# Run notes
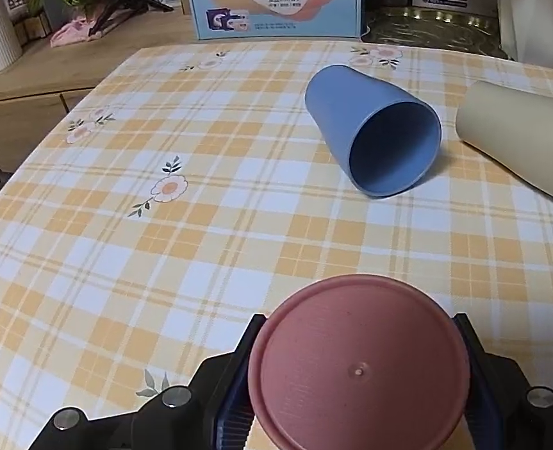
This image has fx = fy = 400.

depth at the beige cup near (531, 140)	8.6 inches
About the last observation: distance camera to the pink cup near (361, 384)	3.4 inches
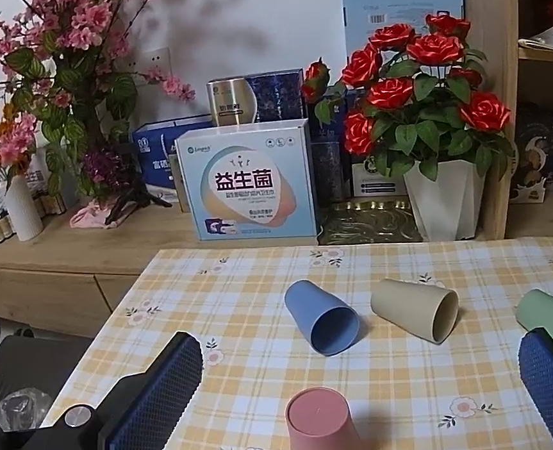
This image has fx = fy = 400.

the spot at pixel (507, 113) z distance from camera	19.3 inches
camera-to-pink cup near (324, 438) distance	10.9 inches
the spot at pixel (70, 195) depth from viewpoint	47.9 inches
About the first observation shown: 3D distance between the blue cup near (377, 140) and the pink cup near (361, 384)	8.9 inches
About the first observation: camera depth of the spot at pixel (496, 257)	8.5 inches
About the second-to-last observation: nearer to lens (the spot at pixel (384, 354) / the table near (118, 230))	the spot at pixel (384, 354)
